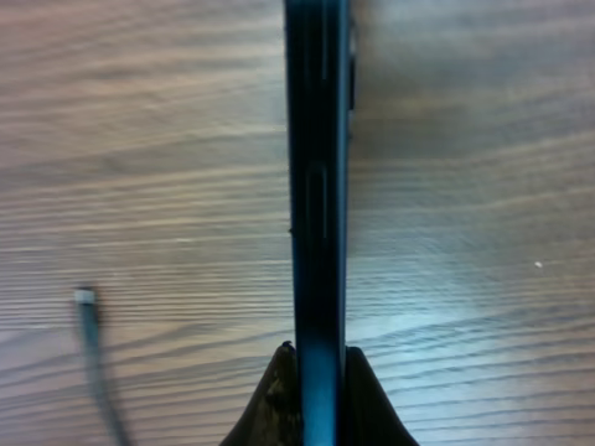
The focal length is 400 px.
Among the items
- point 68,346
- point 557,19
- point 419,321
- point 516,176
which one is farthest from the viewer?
point 68,346

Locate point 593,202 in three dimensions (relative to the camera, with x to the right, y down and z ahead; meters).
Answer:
(0.117, -0.008, 0.148)

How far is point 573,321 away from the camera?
0.167 meters

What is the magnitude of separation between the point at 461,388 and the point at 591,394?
6.0cm

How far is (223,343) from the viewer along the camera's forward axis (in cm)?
21.3

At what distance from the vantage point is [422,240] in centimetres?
16.9

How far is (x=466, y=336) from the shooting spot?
18.1cm

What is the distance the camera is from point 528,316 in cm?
17.0

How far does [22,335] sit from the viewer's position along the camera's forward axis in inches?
9.53

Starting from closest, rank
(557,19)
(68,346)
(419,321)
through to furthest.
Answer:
1. (557,19)
2. (419,321)
3. (68,346)

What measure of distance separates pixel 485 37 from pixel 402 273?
9.9 centimetres

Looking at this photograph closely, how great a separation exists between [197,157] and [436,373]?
15.1 centimetres

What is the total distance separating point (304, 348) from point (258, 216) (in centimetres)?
11.8

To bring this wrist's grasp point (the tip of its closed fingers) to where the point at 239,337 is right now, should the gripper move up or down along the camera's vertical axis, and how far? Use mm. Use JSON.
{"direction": "down", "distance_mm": 24}

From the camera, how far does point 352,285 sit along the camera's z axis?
0.184m

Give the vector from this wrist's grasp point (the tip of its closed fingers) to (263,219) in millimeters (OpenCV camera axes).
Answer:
(-23, -36, 88)

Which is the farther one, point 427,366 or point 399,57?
point 427,366

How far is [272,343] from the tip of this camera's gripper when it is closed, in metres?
0.116

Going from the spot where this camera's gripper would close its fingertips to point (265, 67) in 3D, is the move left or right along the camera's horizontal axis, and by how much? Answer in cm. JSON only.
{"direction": "left", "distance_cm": 2.0}

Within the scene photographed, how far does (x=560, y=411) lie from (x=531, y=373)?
0.028 m

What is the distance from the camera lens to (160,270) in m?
0.204

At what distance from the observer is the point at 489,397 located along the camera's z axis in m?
0.190

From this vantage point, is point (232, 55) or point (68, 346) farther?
point (68, 346)

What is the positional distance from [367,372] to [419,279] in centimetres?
10.8

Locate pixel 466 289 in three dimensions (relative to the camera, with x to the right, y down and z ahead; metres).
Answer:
(0.075, 0.029, 0.172)

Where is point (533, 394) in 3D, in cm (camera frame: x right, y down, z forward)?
(11.4, 8.3, 18.4)

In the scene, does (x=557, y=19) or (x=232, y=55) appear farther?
(x=232, y=55)
